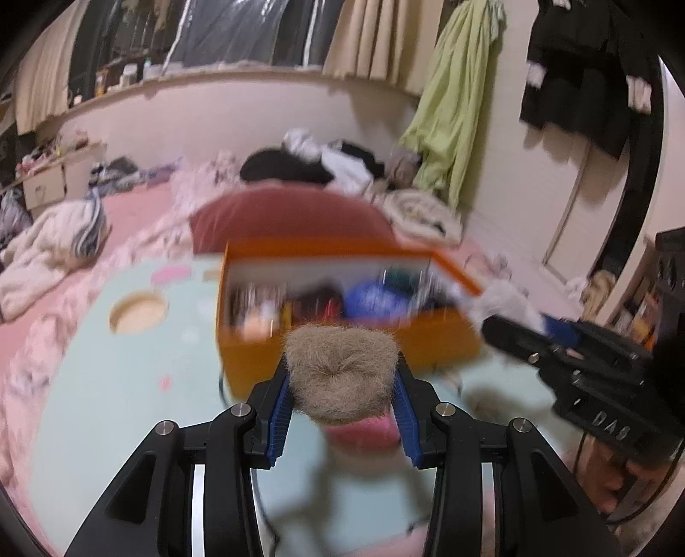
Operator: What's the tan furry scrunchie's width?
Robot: 4.3 centimeters.
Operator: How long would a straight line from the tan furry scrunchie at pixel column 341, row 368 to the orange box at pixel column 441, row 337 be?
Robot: 12.7 centimeters.
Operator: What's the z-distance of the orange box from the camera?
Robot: 20.1 centimeters.
